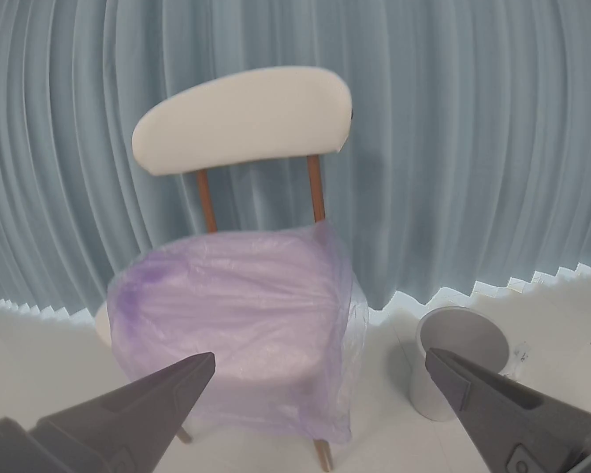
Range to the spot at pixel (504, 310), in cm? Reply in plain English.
From the lens, the spot at pixel (504, 310) is about 67.8 cm away.

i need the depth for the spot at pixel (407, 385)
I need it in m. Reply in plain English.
The depth of the spot at pixel (407, 385) is 0.538 m.

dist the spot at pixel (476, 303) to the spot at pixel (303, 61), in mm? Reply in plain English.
Going straight from the spot at pixel (476, 303) to the spot at pixel (303, 61) covers 1077 mm.

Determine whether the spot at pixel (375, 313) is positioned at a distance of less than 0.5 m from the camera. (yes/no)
No.

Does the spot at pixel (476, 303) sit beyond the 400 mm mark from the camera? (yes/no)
Yes.

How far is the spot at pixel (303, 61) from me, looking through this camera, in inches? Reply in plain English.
In camera coordinates, the spot at pixel (303, 61) has a depth of 20.6 in.

